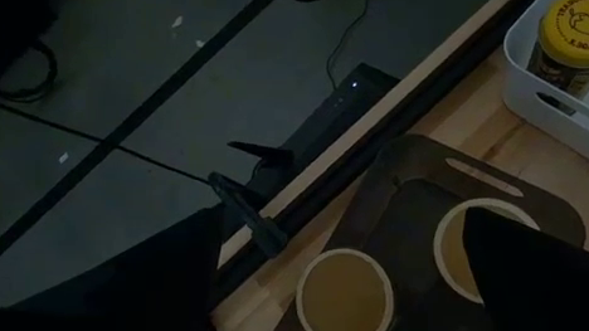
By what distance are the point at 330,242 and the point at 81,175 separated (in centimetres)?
154.8

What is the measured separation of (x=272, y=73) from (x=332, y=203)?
1.165 meters

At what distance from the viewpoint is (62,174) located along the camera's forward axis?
5.369 ft

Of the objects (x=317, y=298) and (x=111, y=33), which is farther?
(x=111, y=33)

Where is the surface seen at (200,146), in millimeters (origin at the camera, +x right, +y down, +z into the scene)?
(-334, -68, 1474)

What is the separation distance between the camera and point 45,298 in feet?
0.204

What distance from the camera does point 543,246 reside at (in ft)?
0.260

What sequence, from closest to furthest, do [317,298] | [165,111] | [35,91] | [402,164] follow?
[317,298]
[402,164]
[165,111]
[35,91]

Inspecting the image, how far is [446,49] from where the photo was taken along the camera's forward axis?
37.5 cm

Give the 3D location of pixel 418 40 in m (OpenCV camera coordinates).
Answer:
(0.414, -0.415, 1.334)

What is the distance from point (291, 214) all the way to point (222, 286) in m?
0.091

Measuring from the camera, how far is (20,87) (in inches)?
72.50

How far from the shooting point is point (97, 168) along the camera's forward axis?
5.223 feet

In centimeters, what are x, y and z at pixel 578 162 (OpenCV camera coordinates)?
(23.1, -0.2, 31.9)

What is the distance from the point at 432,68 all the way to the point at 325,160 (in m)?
0.132

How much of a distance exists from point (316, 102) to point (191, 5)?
0.746m

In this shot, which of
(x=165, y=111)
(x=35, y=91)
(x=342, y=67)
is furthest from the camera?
(x=35, y=91)

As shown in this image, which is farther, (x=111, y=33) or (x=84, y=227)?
(x=111, y=33)

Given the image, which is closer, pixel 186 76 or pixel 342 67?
pixel 342 67

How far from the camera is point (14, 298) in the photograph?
1.525m

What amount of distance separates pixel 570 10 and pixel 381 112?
168mm

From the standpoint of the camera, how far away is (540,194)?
280 mm

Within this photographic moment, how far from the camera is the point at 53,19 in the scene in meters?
1.946
